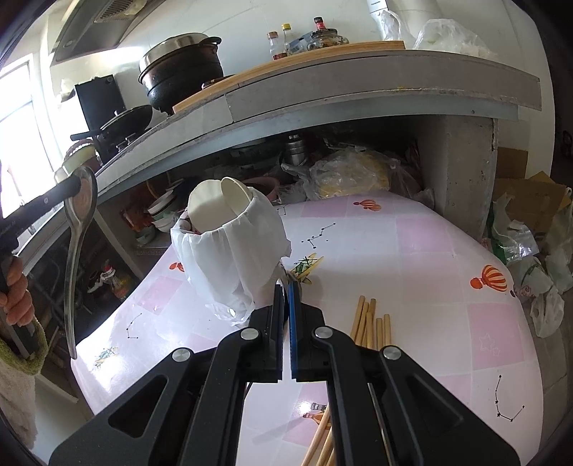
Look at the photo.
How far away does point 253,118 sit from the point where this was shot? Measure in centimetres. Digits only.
33
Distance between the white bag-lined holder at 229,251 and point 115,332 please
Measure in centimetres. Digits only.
38
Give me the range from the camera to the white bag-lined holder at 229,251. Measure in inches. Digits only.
8
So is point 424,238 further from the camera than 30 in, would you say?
No.
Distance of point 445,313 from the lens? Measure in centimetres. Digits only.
21
